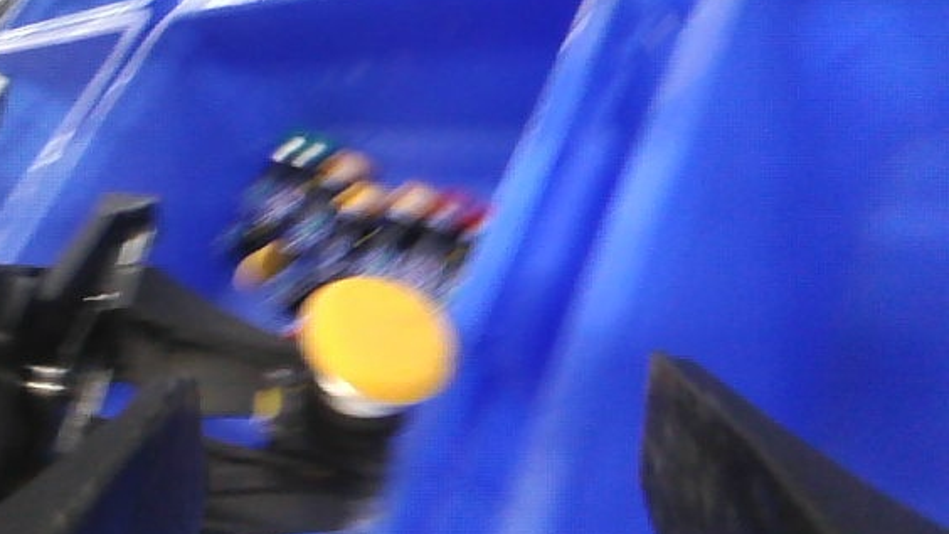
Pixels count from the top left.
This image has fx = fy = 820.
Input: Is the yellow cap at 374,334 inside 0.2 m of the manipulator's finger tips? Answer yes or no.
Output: yes
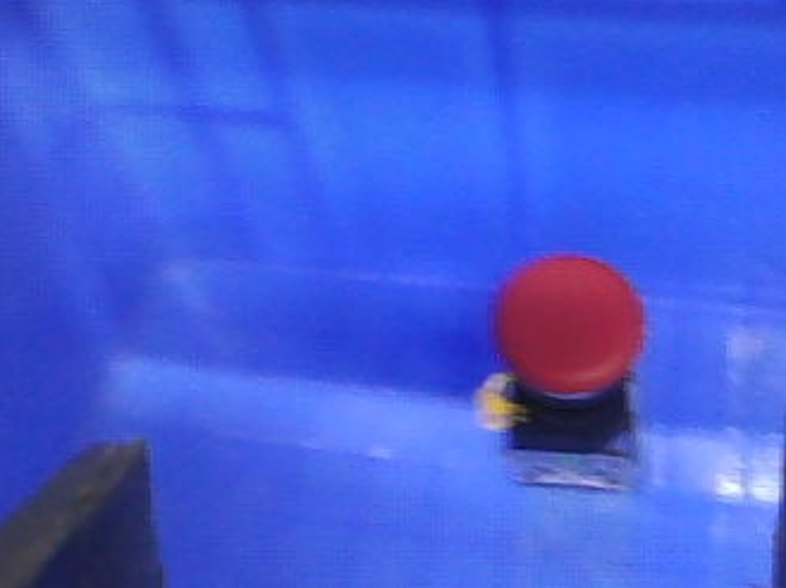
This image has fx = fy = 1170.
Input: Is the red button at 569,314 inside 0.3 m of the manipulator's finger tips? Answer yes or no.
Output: yes
